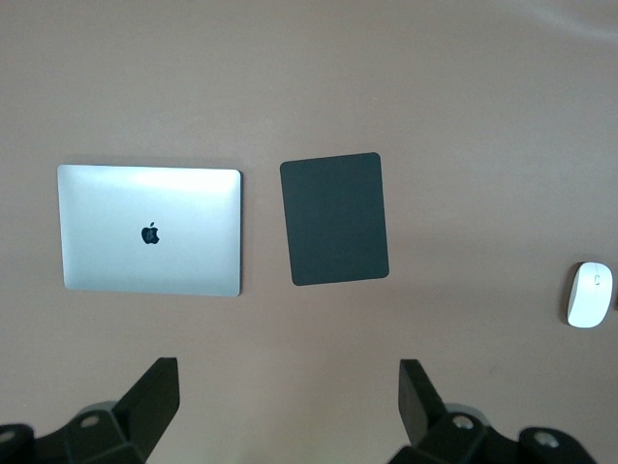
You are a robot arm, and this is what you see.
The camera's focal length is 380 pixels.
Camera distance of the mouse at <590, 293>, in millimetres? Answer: About 608 mm
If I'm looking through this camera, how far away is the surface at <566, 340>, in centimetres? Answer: About 64.1 cm
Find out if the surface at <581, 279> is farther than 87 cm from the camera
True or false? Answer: False
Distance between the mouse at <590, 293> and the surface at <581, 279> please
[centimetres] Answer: About 2.8 cm
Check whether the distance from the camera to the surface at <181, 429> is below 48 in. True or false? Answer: True
